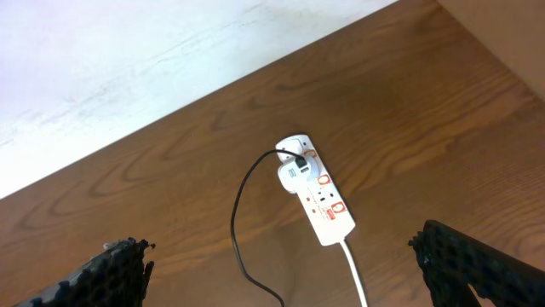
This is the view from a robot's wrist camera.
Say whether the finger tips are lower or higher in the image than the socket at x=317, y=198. Lower.
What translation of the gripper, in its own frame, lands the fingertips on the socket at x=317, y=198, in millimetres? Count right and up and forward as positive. [81, -205, 339]
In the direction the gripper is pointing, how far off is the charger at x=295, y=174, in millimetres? 348
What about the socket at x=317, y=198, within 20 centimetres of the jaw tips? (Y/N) N.
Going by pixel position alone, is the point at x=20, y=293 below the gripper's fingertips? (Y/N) Y.
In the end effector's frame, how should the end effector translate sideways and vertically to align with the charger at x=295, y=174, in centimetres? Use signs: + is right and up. [4.1, -16.2]
